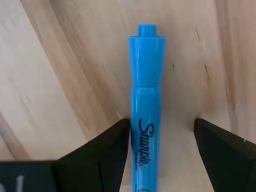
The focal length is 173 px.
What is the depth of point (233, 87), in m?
0.099
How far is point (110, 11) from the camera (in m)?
0.085
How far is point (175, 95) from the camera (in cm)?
10.1
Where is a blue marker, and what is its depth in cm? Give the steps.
Pixel: (145, 101)
Edge pixels: (130, 108), (161, 108)
Apparent span = 161 - 130 = 31 px
Real span: about 1.6 cm
Depth = focal length * real span / apparent span = 173 * 1.6 / 31 = 8.9 cm
